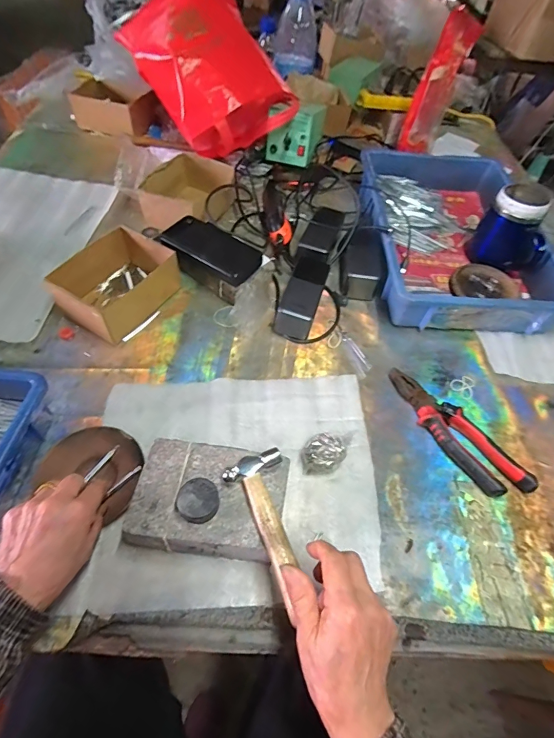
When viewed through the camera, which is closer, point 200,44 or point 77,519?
point 77,519

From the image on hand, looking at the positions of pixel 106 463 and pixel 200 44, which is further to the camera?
pixel 200 44

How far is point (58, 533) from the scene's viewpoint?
0.334m

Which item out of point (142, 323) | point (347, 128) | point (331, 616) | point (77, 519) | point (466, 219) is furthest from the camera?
point (347, 128)

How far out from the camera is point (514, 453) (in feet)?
1.690

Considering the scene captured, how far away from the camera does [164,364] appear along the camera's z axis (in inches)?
21.60

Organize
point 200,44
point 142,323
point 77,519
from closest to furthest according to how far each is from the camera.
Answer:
1. point 77,519
2. point 142,323
3. point 200,44

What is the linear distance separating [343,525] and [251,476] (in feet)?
0.432

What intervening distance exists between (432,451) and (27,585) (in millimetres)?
448

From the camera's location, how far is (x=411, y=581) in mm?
417

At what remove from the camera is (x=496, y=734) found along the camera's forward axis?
2.554 feet

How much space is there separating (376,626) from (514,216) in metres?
0.642

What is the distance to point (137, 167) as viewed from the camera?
2.249ft

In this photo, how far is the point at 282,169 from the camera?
0.852 m

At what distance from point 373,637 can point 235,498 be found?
0.165 metres

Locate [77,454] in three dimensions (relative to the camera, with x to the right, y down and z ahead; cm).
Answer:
(-23.0, 9.9, 45.5)

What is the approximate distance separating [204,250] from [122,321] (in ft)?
0.542

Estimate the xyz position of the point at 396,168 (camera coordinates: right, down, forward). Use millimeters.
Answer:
(253, -424, 832)

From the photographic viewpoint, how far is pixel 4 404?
1.534 ft

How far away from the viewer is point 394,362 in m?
0.587

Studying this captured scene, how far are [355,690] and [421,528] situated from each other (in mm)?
210

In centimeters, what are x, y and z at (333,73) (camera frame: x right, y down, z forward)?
(14.3, -74.5, 99.0)

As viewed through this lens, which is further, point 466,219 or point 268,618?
point 466,219
